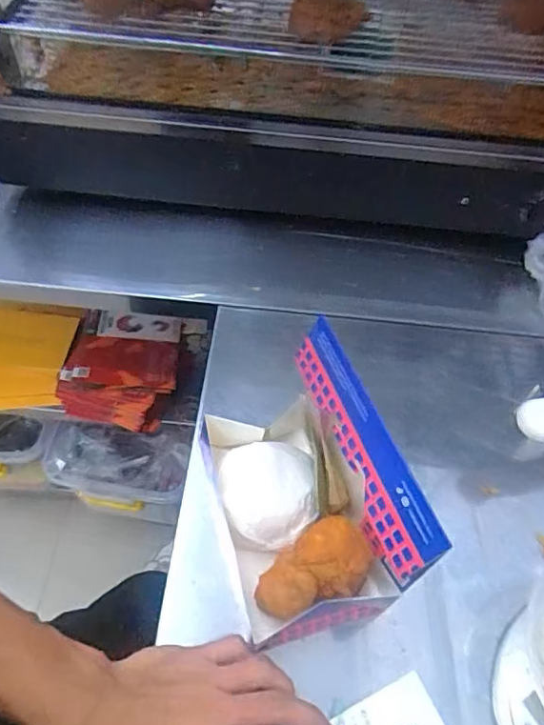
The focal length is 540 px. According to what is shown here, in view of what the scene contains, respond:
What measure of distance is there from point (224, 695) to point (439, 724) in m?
0.157

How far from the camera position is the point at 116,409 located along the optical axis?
0.881m

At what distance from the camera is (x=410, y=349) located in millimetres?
577

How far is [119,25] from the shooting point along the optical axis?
0.602 meters

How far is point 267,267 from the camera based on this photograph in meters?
0.720

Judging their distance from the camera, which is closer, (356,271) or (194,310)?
(194,310)

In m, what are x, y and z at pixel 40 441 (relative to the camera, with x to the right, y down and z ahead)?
(-0.433, 0.146, 1.023)

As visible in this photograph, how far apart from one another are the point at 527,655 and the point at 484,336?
1.007ft

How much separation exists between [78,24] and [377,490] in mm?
662

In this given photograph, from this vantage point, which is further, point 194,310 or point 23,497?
point 23,497

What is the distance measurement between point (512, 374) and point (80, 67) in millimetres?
616

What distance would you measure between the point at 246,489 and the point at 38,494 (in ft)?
3.085

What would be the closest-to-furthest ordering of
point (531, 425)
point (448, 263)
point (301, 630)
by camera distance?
point (301, 630) < point (531, 425) < point (448, 263)

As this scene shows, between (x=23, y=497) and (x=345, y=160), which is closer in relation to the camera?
(x=345, y=160)

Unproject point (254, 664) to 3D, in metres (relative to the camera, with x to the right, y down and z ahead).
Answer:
(-0.012, 0.205, 0.383)

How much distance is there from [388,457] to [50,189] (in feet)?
1.856

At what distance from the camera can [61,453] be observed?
1.006 metres

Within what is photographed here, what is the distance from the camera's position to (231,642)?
0.400 m

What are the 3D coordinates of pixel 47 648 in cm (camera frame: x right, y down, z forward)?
(-14.6, 18.4, 36.3)

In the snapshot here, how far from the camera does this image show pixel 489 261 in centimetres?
66.6

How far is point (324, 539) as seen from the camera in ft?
1.352

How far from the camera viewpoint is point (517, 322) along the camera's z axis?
620mm

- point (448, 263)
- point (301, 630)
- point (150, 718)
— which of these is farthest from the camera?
point (448, 263)
